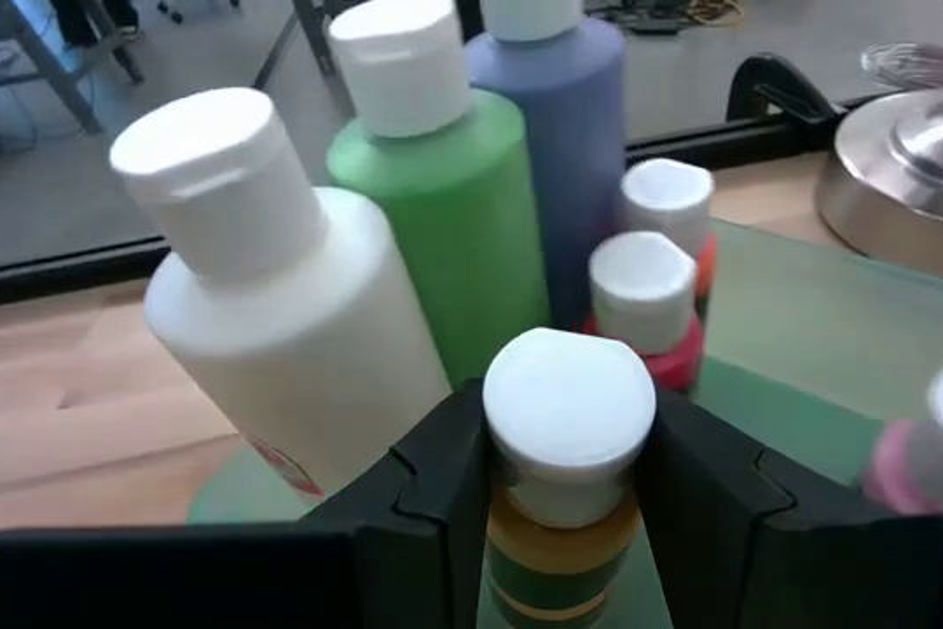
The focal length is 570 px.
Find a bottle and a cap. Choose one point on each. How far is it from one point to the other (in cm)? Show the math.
Bottle: pixel (285, 317), depth ≈ 9.4 cm
Cap: pixel (393, 35), depth ≈ 11.2 cm
Offset in the image plane ≈ 5.7 cm
Depth offset = 11.2 - 9.4 = 1.8 cm
Distance = √(offset in the image plane² + depth offset²) = √(5.7² + 1.8²) = 6.0 cm
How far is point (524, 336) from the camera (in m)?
0.10
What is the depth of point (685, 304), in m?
0.15
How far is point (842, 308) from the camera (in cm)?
25.3
